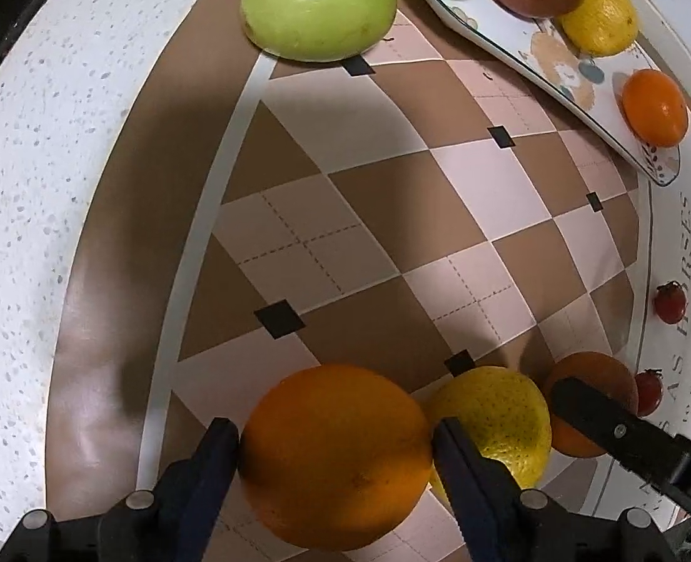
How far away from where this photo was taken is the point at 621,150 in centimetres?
18.4

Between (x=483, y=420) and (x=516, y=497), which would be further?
(x=483, y=420)

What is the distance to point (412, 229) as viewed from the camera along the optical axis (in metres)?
0.161

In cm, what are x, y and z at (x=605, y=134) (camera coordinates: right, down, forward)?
(15.2, -9.0, 17.7)

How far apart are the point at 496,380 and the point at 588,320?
0.371 feet

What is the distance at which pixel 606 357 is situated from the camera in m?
0.153

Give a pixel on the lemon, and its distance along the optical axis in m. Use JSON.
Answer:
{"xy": [493, 430], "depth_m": 0.117}

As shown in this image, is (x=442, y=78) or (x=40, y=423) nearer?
(x=40, y=423)

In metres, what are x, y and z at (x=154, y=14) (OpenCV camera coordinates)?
(-0.087, -0.129, 0.132)

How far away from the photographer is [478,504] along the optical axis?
0.243 feet

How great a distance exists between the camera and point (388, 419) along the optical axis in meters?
0.105

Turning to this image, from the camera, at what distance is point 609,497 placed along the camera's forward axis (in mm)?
204

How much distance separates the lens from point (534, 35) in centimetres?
19.5

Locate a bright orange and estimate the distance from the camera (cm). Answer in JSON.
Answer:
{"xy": [336, 455], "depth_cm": 9.5}

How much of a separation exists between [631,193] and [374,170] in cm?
21.3

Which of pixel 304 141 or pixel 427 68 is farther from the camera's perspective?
pixel 427 68

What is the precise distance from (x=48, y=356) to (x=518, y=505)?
0.526 feet

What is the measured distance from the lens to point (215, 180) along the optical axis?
137mm

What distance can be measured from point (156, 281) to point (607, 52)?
0.299 m
